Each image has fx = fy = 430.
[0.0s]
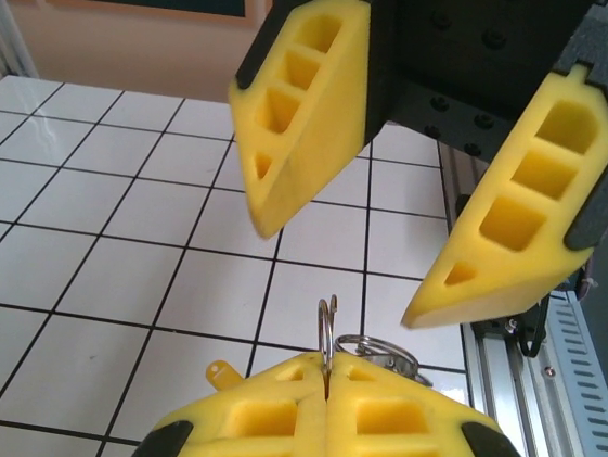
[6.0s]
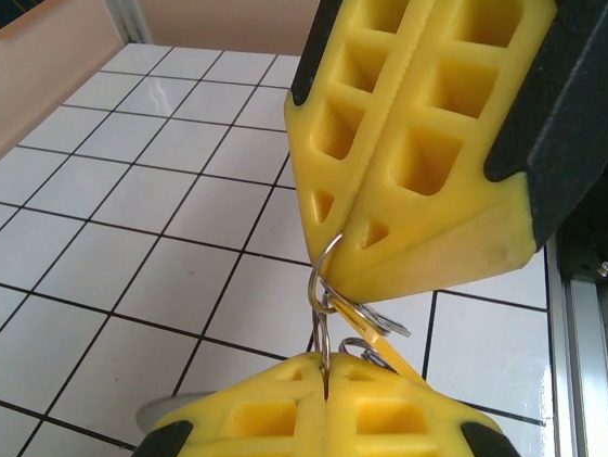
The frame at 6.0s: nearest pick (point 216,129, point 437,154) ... point 437,154
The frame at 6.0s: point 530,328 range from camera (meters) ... 0.37
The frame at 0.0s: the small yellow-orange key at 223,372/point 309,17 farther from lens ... small yellow-orange key at 223,372
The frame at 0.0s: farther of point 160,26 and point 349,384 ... point 160,26
